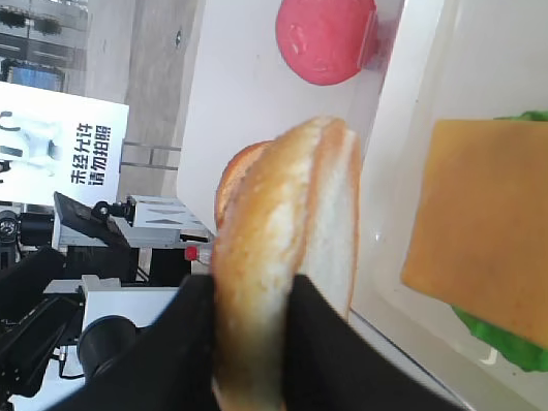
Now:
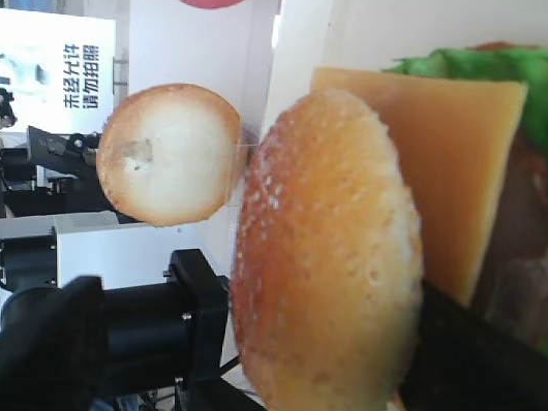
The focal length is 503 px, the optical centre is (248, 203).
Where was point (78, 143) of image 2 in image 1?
[103, 210]
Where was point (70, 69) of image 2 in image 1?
[81, 147]
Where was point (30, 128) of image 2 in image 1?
[58, 195]
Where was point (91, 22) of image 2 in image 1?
[107, 105]
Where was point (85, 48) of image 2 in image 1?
[98, 128]
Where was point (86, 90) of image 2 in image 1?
[94, 167]
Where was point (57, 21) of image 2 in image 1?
[75, 102]
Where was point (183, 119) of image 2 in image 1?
hidden
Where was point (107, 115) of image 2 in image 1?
[110, 191]
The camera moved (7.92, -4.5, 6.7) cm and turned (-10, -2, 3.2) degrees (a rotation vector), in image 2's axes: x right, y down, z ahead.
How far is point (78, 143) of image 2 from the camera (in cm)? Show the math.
In image 1: (103, 210)
Lens distortion: small
Corrected for the turn = (103, 210) rotated by (10, 2, -3.2) degrees = (118, 130)
Parallax in x = 118 - 78 = 40 px
Pixels from centre = 118 - 248 = -130 px
Depth = (focal length × move right - pixels from centre × move ahead) / parallax = (503 × 7.92 - (-130) × 6.7) / 40 = (3983.76 - (-871)) / 40 = 4854.76 / 40 = 121.4 cm
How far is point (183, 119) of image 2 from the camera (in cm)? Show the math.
In image 1: hidden, so can't triangulate
Estimated depth ≈ 30.9 cm
